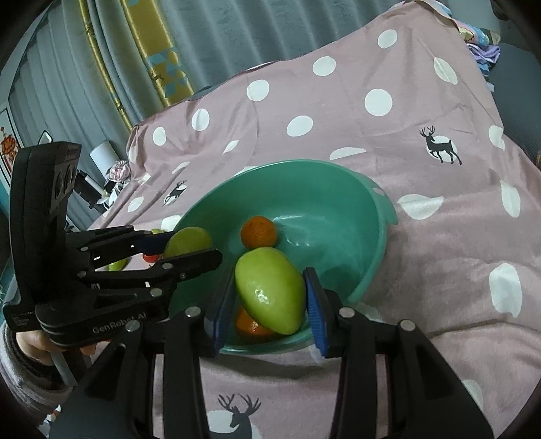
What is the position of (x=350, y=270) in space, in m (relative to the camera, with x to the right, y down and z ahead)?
(0.077, 0.050, 0.190)

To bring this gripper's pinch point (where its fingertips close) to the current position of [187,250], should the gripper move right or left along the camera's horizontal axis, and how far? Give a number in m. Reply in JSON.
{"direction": "left", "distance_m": 0.066}

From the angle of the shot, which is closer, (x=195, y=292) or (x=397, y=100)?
(x=195, y=292)

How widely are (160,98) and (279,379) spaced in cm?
128.2

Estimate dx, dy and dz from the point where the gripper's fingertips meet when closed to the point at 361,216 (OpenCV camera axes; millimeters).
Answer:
(84, -40, 54)

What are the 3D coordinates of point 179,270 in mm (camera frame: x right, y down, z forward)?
(-62, 34, 126)

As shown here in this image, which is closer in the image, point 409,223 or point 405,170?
point 409,223

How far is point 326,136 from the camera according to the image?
1.356 ft

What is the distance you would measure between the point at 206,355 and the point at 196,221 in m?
0.188

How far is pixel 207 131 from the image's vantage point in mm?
581

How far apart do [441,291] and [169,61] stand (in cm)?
130.7

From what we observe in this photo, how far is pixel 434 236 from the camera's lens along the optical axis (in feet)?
0.593

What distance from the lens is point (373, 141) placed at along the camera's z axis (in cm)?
35.2

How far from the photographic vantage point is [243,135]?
0.535m

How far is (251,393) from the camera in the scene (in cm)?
12.3

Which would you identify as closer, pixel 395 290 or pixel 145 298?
pixel 145 298

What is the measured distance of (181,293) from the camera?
6.78 inches

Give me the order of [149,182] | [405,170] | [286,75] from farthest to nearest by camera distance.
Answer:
1. [149,182]
2. [286,75]
3. [405,170]

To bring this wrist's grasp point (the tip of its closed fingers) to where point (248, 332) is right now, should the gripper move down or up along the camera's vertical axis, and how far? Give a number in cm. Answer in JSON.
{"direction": "down", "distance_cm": 4.6}

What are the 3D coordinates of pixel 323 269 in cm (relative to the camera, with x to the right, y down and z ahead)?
(5.3, 5.1, 20.6)

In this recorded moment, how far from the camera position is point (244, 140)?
520mm

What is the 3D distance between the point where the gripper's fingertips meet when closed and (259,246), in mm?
102

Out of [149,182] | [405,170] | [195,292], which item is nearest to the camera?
[195,292]

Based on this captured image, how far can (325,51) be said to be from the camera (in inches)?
16.28

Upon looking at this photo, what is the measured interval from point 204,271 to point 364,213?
144 millimetres

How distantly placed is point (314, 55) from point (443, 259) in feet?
1.875

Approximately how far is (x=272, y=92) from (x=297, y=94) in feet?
0.235
